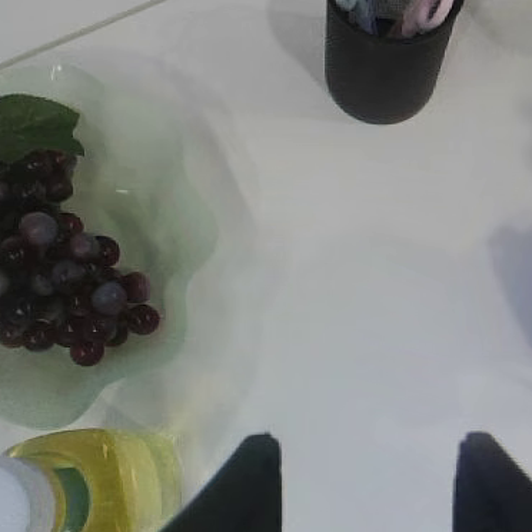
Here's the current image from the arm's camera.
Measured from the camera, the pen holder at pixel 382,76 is 0.442 m away.
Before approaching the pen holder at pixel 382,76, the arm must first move 0.011 m right and 0.043 m up.
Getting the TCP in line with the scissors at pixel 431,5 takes 0.038 m right and 0.083 m up.
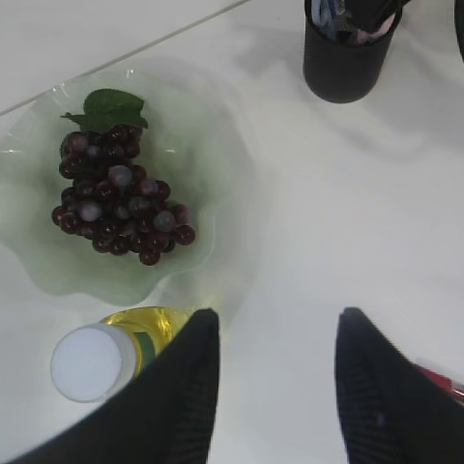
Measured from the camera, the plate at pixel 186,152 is 0.482 m away.
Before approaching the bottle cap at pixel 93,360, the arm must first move 0.095 m left and 0.087 m down.
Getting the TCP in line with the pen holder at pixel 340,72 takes 0.061 m right and 0.039 m up.
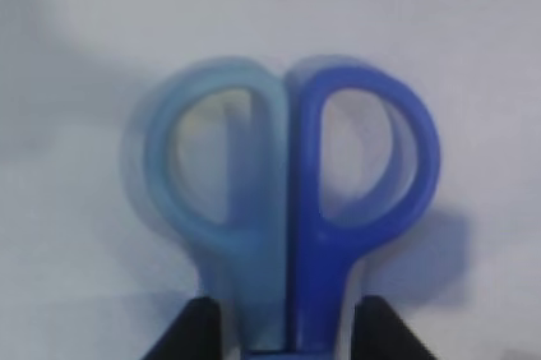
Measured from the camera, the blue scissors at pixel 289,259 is 0.114 m away.
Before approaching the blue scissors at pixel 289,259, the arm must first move 0.000 m right and 0.018 m up.
